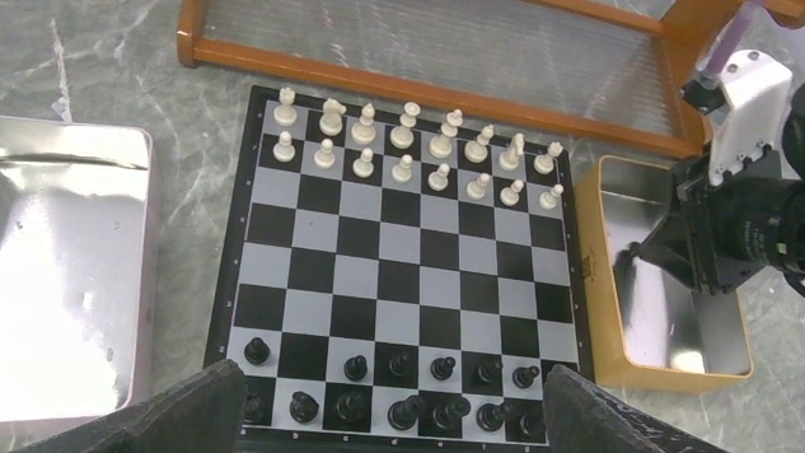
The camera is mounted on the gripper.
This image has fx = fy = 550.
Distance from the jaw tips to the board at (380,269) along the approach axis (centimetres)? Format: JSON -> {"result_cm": 19.6}
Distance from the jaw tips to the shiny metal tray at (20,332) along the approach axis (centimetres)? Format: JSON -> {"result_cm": 11.8}
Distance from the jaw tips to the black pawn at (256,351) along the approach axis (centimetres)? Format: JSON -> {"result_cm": 11.6}
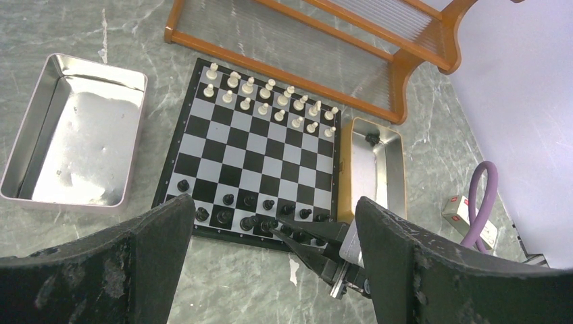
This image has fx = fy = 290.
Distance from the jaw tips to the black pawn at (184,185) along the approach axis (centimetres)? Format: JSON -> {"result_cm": 14.5}
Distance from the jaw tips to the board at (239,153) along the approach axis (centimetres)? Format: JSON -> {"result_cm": 21.8}
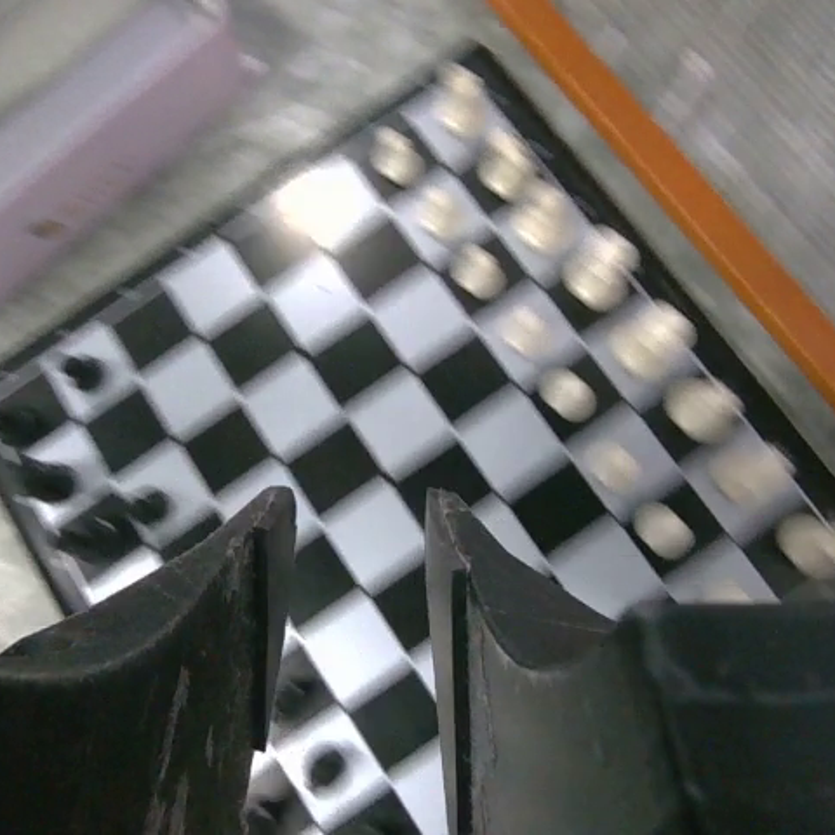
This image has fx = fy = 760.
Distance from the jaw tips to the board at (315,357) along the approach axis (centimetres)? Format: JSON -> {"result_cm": 13.9}
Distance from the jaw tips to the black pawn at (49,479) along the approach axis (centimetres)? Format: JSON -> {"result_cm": 9.4}
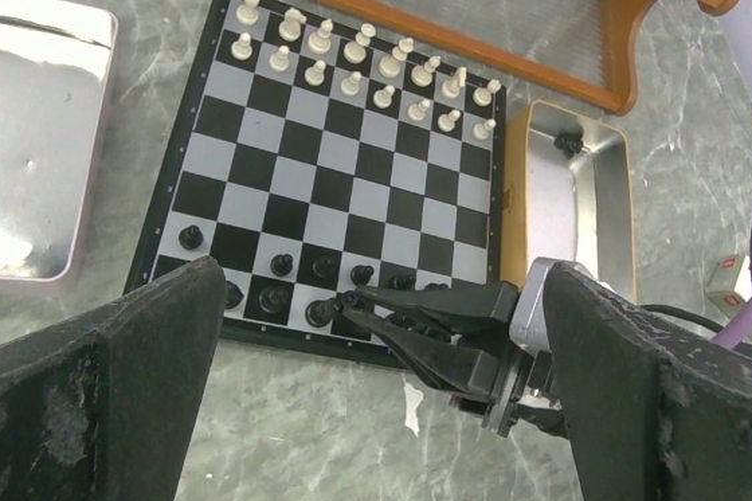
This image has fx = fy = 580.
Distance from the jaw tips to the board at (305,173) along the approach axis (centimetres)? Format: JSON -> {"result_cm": 21.8}
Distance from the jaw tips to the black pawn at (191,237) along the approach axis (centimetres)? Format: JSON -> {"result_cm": 14.6}
